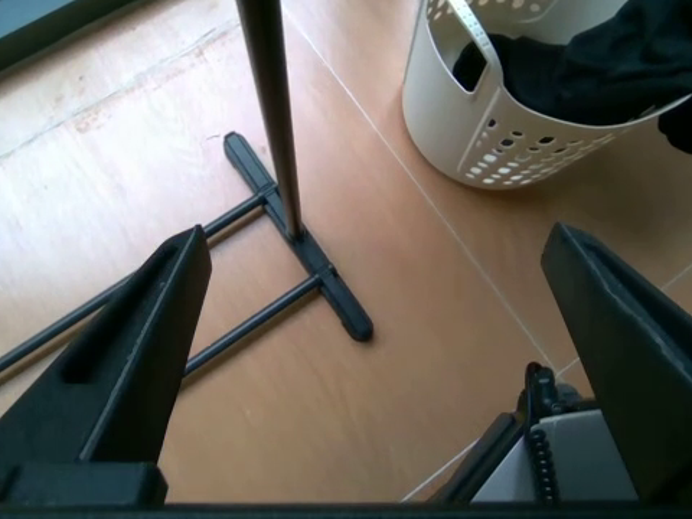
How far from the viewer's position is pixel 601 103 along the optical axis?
581 mm

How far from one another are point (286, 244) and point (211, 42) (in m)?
0.379

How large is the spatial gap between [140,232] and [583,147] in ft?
2.123

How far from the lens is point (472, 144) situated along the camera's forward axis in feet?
2.022

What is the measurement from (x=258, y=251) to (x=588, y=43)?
1.924 feet

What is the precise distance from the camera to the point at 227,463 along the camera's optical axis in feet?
2.292

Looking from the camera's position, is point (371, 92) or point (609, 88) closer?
point (609, 88)

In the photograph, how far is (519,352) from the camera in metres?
0.756

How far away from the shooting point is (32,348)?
2.267 ft

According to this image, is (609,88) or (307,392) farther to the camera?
(307,392)

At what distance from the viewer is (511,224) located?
0.793 meters

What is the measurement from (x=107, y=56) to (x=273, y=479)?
739 mm

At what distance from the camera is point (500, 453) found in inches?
19.03

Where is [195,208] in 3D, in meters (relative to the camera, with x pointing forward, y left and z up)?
(0.759, 0.244, 0.083)

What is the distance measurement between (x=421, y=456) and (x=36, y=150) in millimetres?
779

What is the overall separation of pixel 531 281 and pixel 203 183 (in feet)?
1.839

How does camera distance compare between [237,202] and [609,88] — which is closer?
[609,88]

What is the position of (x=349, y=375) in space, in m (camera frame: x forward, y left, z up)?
(0.732, -0.004, -0.179)

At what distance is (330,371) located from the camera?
0.732m

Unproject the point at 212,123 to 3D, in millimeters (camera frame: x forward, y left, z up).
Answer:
(785, 224, 228)

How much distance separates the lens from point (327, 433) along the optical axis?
0.715 meters
